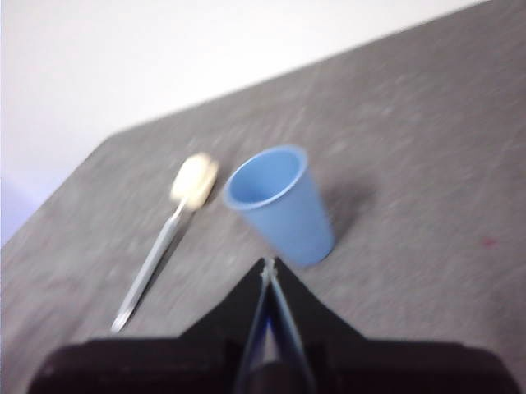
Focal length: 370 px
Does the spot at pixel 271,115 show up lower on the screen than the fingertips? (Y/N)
N

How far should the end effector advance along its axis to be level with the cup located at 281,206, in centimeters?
approx. 17.3 centimeters

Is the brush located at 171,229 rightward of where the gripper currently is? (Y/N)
N

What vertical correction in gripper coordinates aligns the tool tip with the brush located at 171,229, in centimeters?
17.0 centimeters down

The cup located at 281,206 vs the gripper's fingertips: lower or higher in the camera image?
higher

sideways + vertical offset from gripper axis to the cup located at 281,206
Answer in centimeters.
1.1 centimeters to the right and 4.9 centimeters down

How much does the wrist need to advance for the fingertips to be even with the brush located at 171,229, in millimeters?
approx. 373 millimeters

